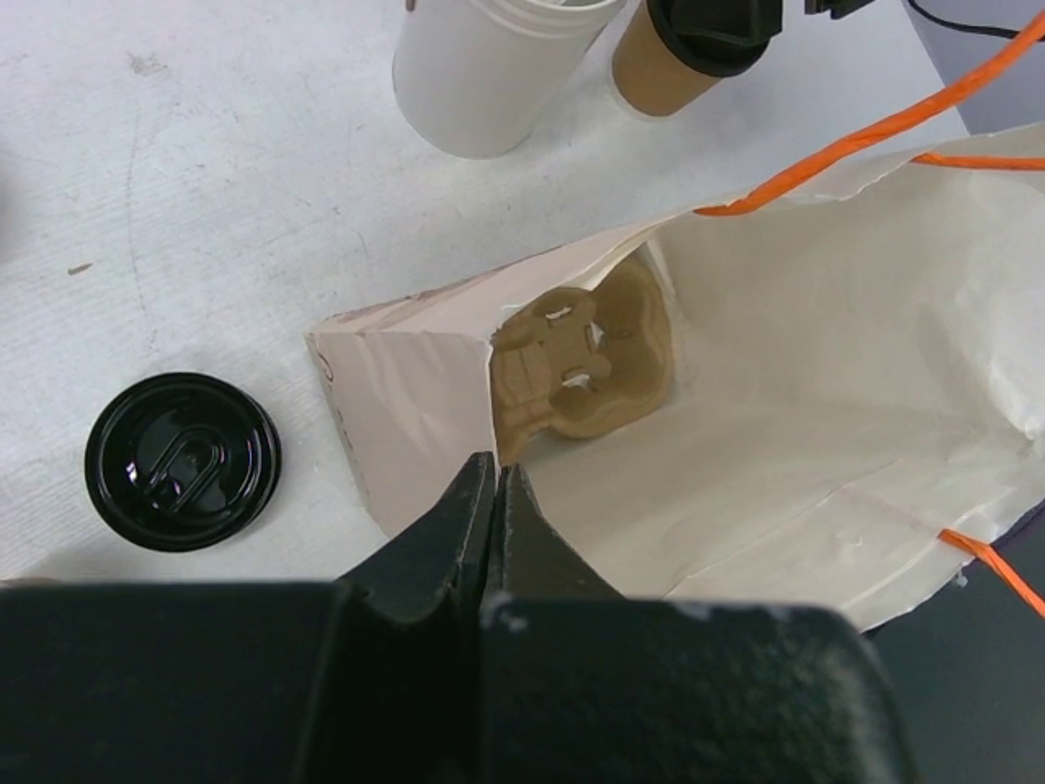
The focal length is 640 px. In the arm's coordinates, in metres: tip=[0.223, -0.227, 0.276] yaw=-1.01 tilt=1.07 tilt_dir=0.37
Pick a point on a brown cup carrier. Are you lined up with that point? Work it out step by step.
Brown cup carrier: pixel (580, 360)
Going straight down, the gripper lands at: (373, 486)
Offset right in the image ≈ 0.117 m
Offset up in the image ≈ 0.080 m
Image right, in the arm's axes = (cos(yaw), sin(yaw)) = (cos(-1.01), sin(-1.01)) = (0.532, -0.847)
Image up, in the arm's axes = (-sin(yaw), cos(yaw)) = (0.847, 0.532)
Move = offset right × image right + offset up × image up = 0.117 × (0.532, -0.847) + 0.080 × (0.847, 0.532) = (0.130, -0.057) m
New position = tip + move = (0.223, -0.227) + (0.130, -0.057) = (0.353, -0.284) m
Distance to move = √(0.130² + (-0.057)²) = 0.142 m
Lined up (within 0.02 m)? 0.142 ≥ 0.02, so no
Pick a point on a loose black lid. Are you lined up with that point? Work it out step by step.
Loose black lid: pixel (182, 459)
Going straight down, the gripper lands at: (373, 486)
Offset right in the image ≈ -0.103 m
Offset up in the image ≈ 0.011 m
Image right, in the arm's axes = (cos(yaw), sin(yaw)) = (cos(-1.01), sin(-1.01)) = (0.532, -0.847)
Image up, in the arm's axes = (-sin(yaw), cos(yaw)) = (0.847, 0.532)
Move = offset right × image right + offset up × image up = -0.103 × (0.532, -0.847) + 0.011 × (0.847, 0.532) = (-0.045, 0.093) m
New position = tip + move = (0.223, -0.227) + (-0.045, 0.093) = (0.178, -0.134) m
Distance to move = √((-0.045)² + 0.093²) = 0.103 m
Lined up (within 0.02 m)? 0.103 ≥ 0.02, so no
